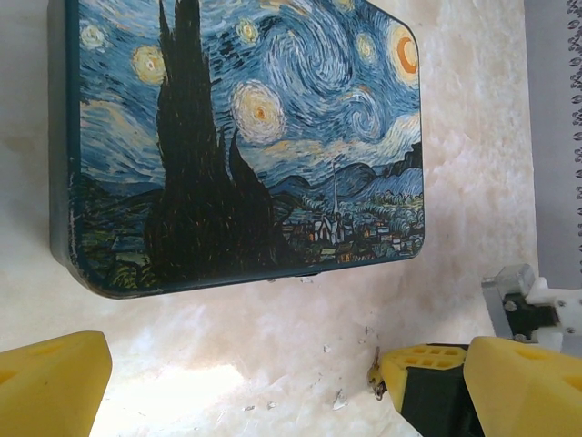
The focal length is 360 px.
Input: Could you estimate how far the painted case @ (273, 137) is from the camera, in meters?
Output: Maybe 0.135 meters.
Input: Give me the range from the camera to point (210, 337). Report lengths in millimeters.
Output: Point (210, 337) sits about 197 millimeters away.
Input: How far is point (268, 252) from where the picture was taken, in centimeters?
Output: 13.1 centimeters, roughly.
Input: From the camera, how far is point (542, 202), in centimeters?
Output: 60.2 centimeters from the camera.
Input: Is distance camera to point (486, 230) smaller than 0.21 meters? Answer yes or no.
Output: no
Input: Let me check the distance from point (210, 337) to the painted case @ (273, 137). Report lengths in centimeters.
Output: Approximately 12.0 centimeters.
